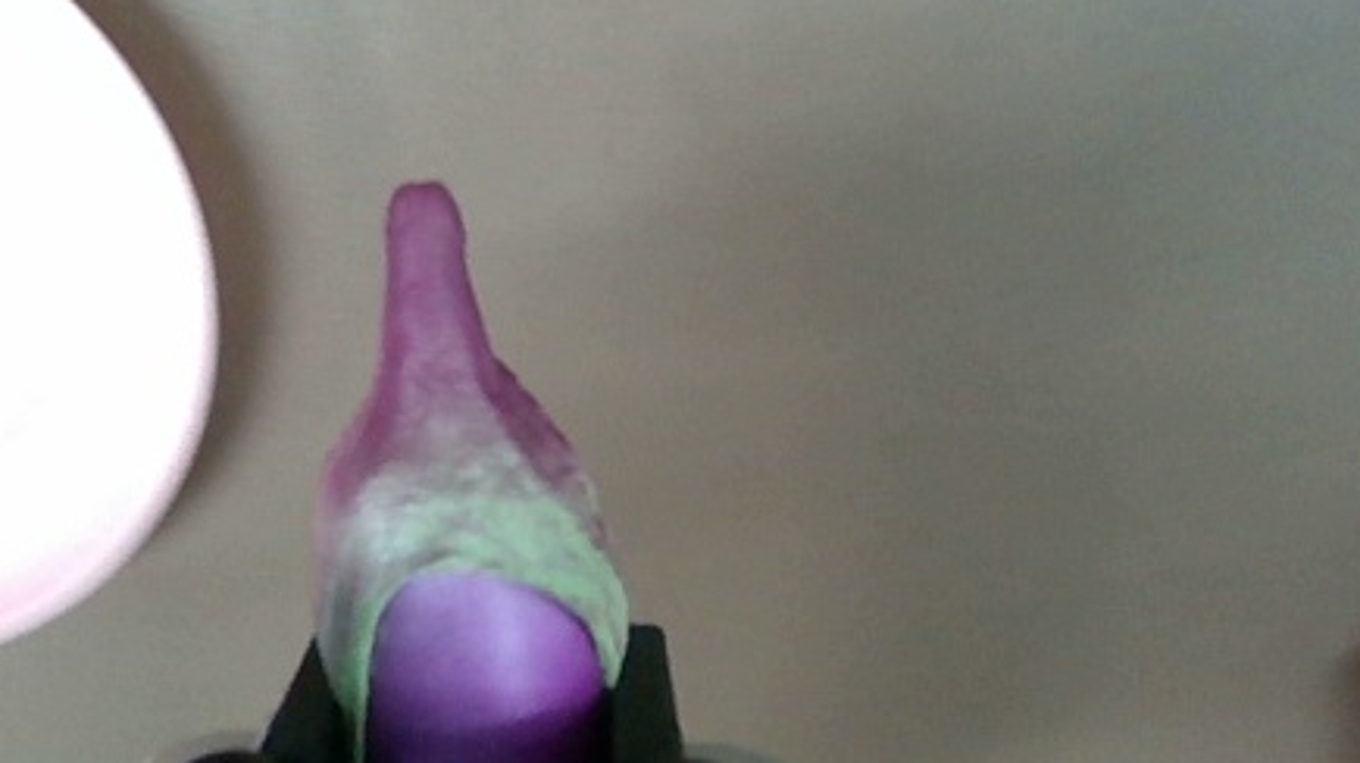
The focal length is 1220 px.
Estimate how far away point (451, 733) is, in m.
0.128
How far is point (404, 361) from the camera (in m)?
0.139
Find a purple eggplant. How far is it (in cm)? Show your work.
Pixel: (473, 611)
Opposite edges: (320, 600), (623, 600)
Size in pixels = 623 − 320 = 303 px
True size ≈ 3.5 cm
Distance = focal length × true size / size in pixels = 1220 × 3.5 / 303 = 14.1 cm
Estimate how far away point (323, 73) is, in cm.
29.2
